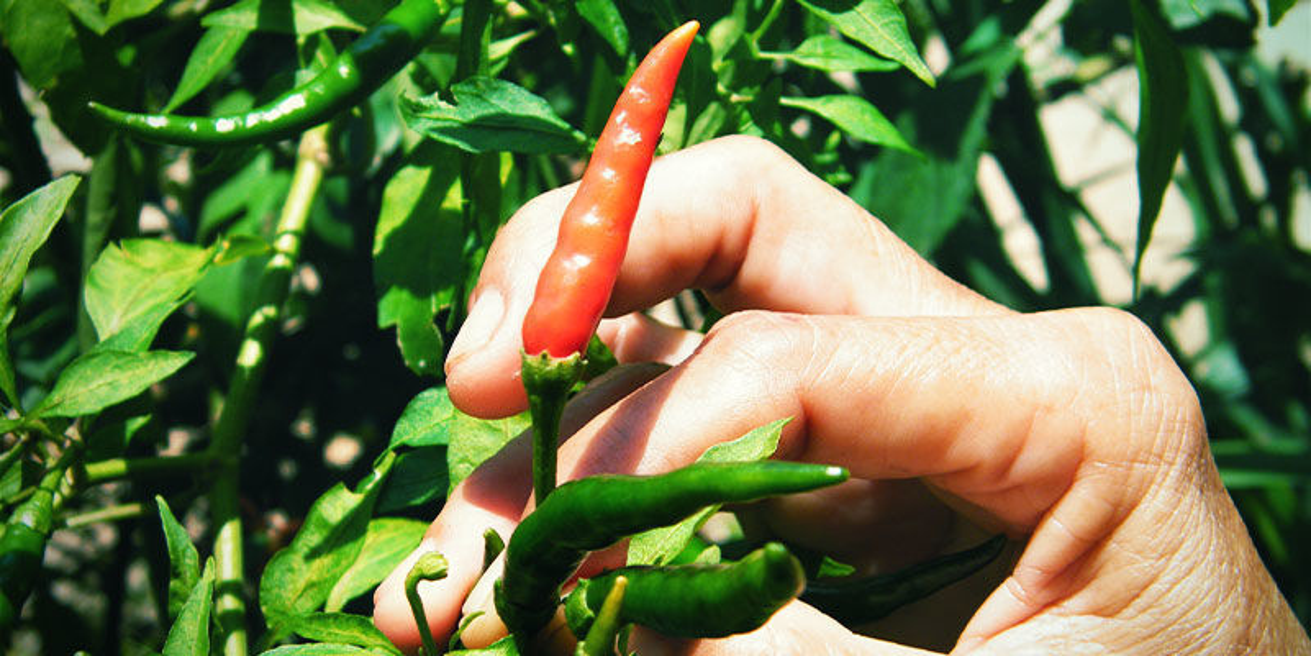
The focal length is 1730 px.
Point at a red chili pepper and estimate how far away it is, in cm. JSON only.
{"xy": [605, 209], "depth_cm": 25.4}
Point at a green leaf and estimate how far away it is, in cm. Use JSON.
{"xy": [420, 253], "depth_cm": 29.8}
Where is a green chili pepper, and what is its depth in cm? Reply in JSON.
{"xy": [625, 517], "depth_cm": 22.0}
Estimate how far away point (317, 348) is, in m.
0.394
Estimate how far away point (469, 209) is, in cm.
29.6
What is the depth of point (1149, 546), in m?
0.292
